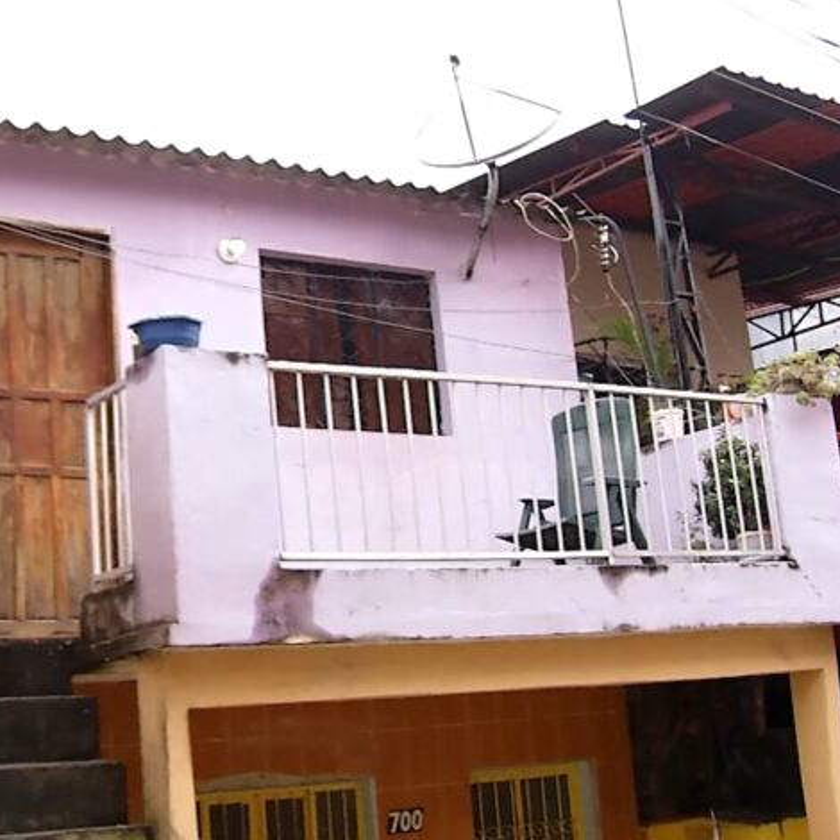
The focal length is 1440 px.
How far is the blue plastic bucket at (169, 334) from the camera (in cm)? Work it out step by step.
Opposite edges: (132, 332), (202, 324)
Actual span ≈ 31.3 cm
Span in the image = √((202 − 132)² + (332 − 324)²) = 70 px
Depth = focal length × actual span ÷ span in the image = 1440 × 31.3 ÷ 70 = 643.9 cm
